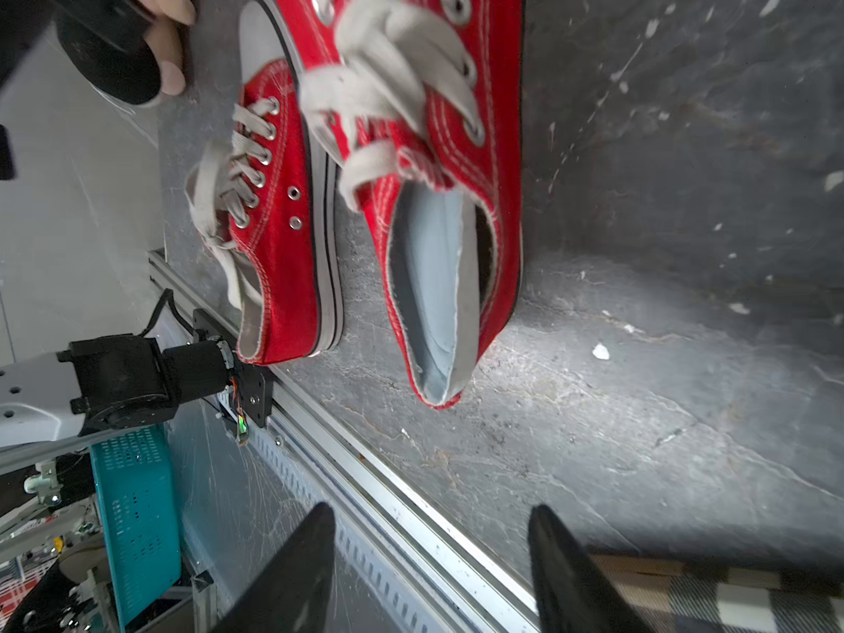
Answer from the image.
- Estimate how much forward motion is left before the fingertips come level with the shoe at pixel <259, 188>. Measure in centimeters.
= 19.7
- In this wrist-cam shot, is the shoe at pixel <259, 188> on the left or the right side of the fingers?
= left
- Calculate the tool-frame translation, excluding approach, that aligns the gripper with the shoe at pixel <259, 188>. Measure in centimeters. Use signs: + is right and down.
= -12.6, -5.2
